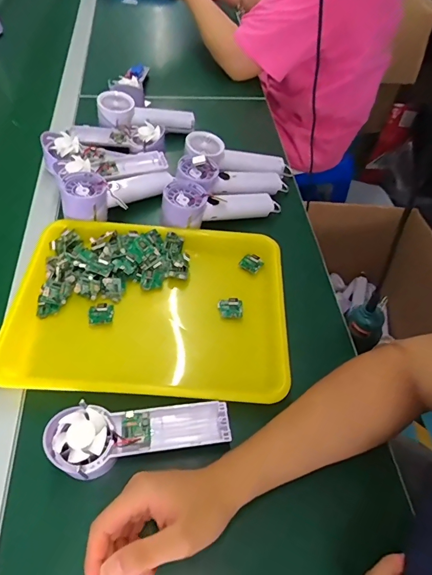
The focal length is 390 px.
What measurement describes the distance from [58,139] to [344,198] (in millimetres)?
1292

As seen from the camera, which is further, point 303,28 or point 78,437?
point 303,28

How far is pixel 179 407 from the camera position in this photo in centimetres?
40.5

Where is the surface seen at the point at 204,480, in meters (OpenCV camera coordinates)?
(-0.010, 0.172, 0.342)

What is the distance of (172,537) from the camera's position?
0.299 meters

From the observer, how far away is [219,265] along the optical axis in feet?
1.832

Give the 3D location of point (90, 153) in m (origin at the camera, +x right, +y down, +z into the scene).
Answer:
(-0.211, -0.225, 0.648)

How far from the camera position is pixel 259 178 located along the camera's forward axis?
25.30 inches

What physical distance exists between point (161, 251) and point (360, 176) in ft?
3.995

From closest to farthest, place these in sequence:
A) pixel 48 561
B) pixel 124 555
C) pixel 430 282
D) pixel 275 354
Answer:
pixel 124 555, pixel 48 561, pixel 275 354, pixel 430 282

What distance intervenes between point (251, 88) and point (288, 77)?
88 millimetres

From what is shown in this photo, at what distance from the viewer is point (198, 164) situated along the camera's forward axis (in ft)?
1.956

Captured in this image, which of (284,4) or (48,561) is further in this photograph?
(284,4)

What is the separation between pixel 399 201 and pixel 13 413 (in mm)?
1504

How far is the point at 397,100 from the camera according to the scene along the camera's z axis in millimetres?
1560

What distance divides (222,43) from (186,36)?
0.266 meters

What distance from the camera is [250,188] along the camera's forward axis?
0.629 meters

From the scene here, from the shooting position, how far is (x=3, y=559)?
1.136 ft

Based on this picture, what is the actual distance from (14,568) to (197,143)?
580 millimetres

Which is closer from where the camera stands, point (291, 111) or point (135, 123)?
point (135, 123)

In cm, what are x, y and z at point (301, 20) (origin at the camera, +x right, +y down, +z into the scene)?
(16.1, -50.4, 72.6)

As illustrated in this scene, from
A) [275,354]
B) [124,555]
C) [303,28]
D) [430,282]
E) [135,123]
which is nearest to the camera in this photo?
[124,555]

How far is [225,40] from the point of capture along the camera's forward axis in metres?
0.821
